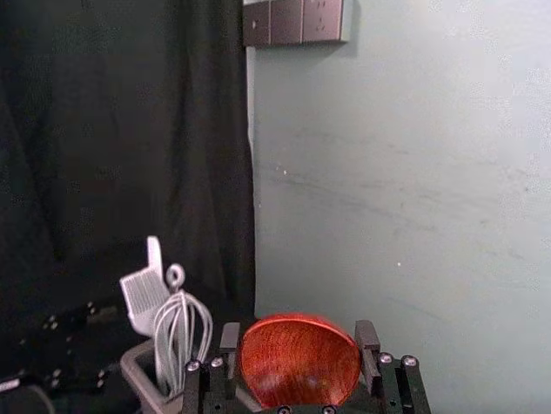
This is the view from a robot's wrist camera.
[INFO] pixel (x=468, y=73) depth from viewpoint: 0.560 m
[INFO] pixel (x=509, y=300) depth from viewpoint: 0.605 m
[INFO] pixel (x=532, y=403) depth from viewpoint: 0.625 m
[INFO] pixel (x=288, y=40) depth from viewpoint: 0.717 m
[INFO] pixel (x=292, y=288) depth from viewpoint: 0.966 m
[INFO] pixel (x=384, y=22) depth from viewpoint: 0.625 m
